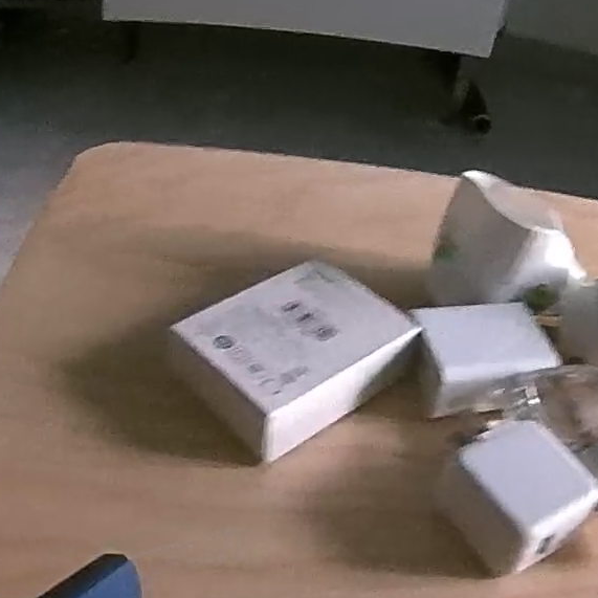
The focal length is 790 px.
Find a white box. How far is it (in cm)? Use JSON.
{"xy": [285, 356], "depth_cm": 27.3}
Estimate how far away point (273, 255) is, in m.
0.355
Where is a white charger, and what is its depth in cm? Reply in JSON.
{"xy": [518, 493], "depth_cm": 24.3}
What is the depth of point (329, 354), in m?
0.277
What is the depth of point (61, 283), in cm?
31.9
